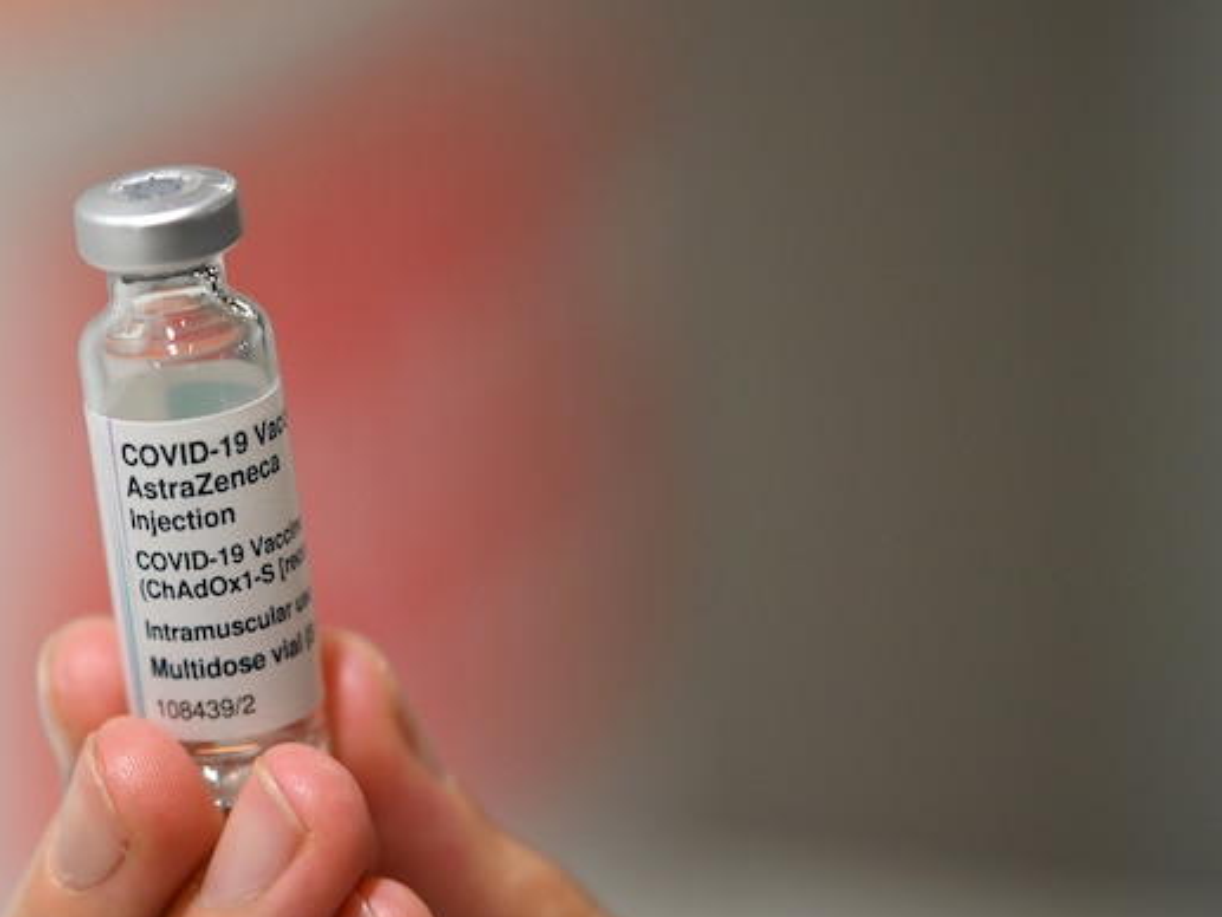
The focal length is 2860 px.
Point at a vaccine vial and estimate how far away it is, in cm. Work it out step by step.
Position in the image: (195, 478)
Edges: (147, 171), (232, 800)
Span in pixels = √((232 − 147)² + (800 − 171)²) = 635 px
True span ≈ 5.1 cm
Depth = focal length × true span / span in pixels = 2860 × 5.1 / 635 = 23.0 cm
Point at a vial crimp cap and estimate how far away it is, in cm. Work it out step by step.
Position in the image: (159, 218)
Edges: (76, 232), (237, 206)
Span in pixels = √((237 − 76)² + (232 − 206)²) = 163 px
True span ≈ 1.3 cm
Depth = focal length × true span / span in pixels = 2860 × 1.3 / 163 = 22.8 cm
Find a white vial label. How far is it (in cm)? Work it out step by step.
Position in the image: (209, 568)
Edges: (180, 421), (242, 738)
Span in pixels = √((242 − 180)² + (738 − 421)²) = 323 px
True span ≈ 2.6 cm
Depth = focal length × true span / span in pixels = 2860 × 2.6 / 323 = 23.0 cm
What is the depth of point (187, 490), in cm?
22.7
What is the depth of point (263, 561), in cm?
23.2
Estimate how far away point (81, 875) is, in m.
0.237
